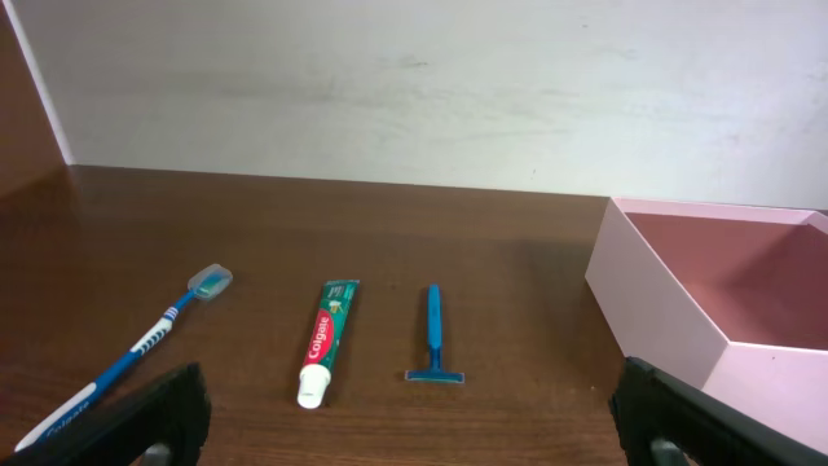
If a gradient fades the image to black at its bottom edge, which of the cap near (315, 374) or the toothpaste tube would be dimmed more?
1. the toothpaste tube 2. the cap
2
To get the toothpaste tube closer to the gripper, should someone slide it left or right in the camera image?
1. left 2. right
2
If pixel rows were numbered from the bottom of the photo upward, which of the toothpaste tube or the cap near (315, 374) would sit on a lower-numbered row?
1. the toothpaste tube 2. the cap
2
